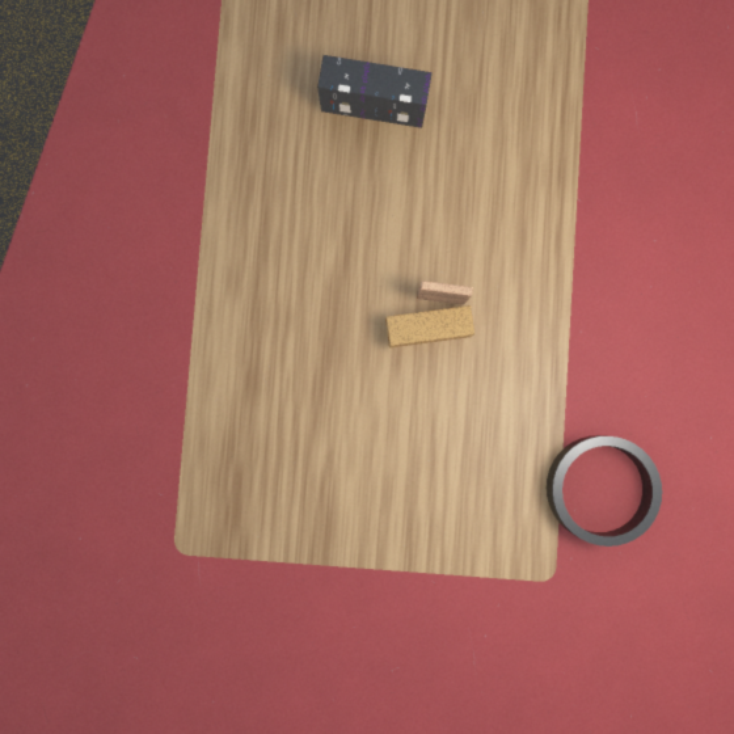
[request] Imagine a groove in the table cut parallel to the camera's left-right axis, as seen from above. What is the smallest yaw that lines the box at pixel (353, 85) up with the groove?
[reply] 9°.
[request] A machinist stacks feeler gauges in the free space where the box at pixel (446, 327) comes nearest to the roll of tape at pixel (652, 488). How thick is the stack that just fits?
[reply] 12.6 centimeters.
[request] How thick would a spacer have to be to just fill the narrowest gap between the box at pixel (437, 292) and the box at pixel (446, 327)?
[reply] 0.4 centimeters.
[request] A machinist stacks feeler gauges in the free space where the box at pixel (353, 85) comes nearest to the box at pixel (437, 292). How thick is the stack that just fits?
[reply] 14.7 centimeters.
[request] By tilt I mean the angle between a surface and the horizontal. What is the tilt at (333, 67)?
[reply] 0°.
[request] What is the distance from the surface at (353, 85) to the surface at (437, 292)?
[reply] 18.5 centimeters.
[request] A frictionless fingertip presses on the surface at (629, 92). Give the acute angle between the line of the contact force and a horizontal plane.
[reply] 90°.
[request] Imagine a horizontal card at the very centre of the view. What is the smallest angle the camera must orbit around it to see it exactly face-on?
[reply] 4°.
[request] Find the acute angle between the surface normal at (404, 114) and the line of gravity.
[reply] 90°.
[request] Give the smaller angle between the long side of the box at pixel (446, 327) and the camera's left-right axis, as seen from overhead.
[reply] 8°.
